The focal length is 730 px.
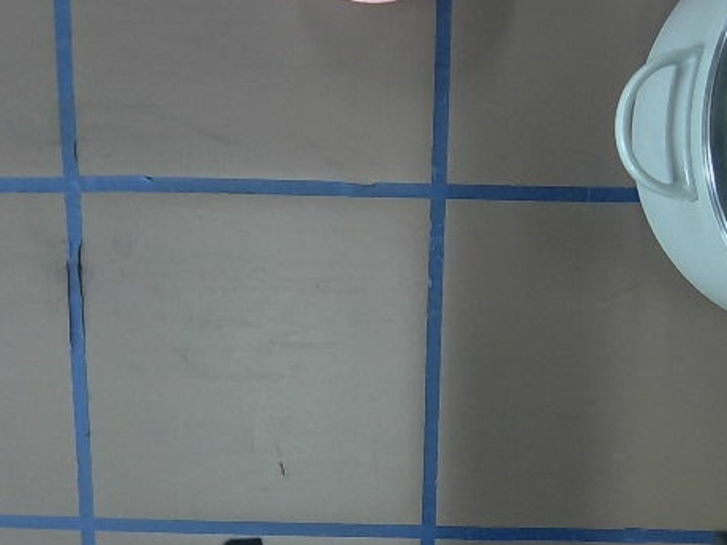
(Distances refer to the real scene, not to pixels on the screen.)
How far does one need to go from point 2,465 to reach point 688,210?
47.2cm

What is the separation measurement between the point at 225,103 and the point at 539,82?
0.200 meters

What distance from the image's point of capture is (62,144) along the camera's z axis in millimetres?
488

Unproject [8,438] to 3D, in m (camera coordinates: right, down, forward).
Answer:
(-0.242, 0.114, 0.520)

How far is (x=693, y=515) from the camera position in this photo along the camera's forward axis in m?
0.486

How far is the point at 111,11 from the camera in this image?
47.4 centimetres

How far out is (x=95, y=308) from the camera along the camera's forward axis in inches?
19.75

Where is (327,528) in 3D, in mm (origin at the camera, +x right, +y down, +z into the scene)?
(-25, 178, 510)

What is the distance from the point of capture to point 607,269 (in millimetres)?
468

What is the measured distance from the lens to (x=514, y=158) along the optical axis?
0.464 m

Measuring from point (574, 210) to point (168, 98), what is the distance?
26.9cm

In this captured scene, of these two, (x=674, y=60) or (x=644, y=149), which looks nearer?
(x=674, y=60)

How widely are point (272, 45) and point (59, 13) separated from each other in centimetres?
13.4

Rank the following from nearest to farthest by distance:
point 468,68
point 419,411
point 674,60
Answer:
point 674,60
point 468,68
point 419,411

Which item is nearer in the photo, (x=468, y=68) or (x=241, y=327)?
(x=468, y=68)

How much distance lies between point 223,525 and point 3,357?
0.611ft

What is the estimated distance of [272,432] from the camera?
503mm

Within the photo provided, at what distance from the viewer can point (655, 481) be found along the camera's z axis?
1.591 ft

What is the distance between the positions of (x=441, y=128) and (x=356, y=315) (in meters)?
0.134

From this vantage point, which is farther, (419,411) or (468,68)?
(419,411)

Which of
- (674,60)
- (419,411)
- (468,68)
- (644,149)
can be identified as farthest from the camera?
(419,411)

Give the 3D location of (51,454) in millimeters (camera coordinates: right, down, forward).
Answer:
(-213, 125, 519)

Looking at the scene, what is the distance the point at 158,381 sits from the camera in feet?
1.656
